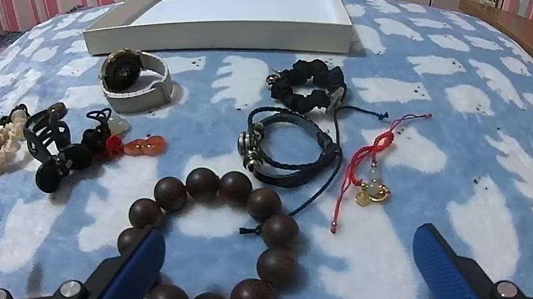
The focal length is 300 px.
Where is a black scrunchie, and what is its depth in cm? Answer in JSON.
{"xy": [331, 91], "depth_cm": 23.9}
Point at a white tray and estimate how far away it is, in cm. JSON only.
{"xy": [263, 12], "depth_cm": 41.3}
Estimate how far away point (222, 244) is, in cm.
14.7
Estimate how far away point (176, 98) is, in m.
0.245
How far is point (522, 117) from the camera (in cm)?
24.1
